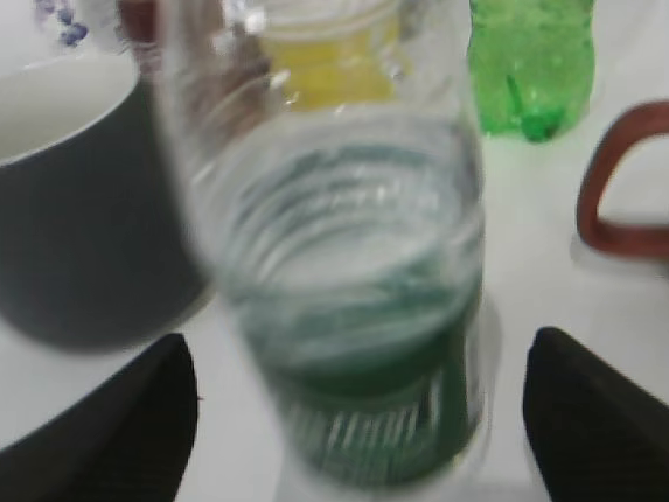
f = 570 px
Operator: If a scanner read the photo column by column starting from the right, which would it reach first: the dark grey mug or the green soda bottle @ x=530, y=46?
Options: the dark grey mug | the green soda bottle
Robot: the green soda bottle
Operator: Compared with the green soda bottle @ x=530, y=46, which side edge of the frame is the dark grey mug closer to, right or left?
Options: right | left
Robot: left
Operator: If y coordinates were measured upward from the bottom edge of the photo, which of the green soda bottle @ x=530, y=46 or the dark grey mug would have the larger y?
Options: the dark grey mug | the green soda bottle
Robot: the green soda bottle
